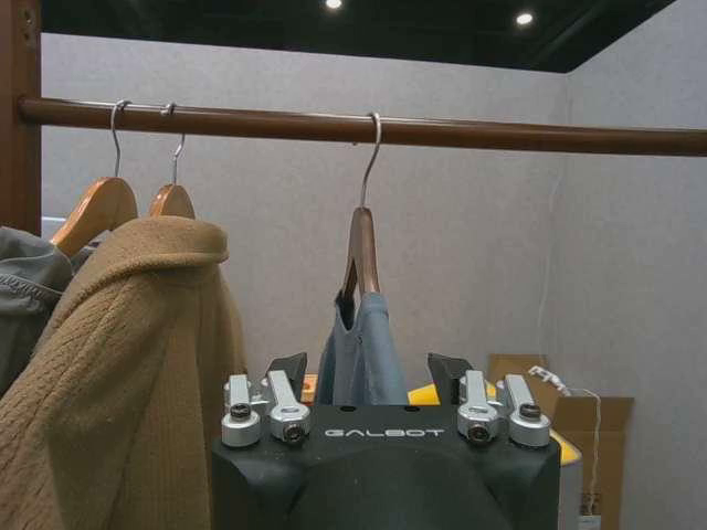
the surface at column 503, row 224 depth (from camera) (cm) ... 211
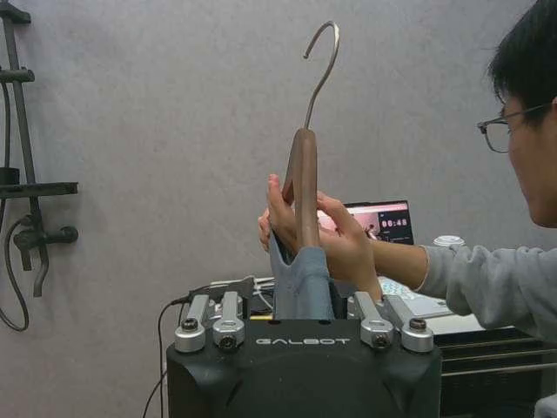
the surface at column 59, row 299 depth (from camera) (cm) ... 123
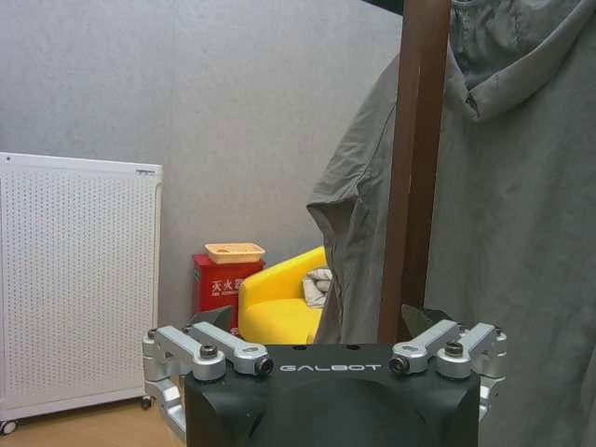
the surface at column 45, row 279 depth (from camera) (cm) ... 126
